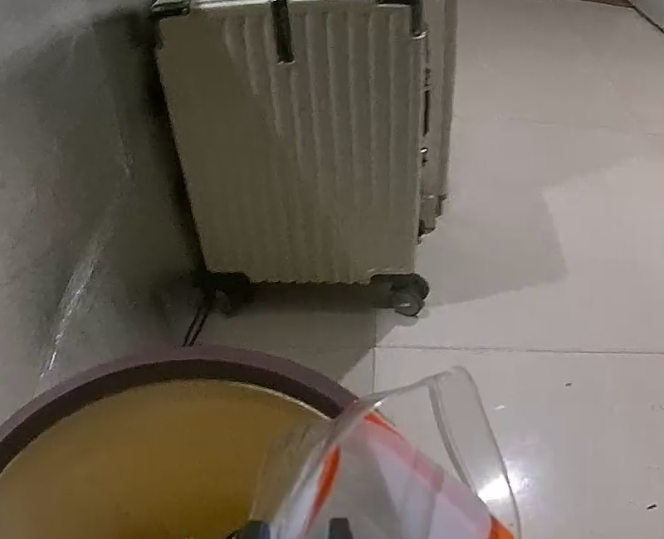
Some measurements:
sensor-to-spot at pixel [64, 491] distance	31.5 cm
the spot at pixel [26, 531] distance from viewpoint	29.3 cm
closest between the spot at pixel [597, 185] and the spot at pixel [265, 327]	The spot at pixel [265, 327]
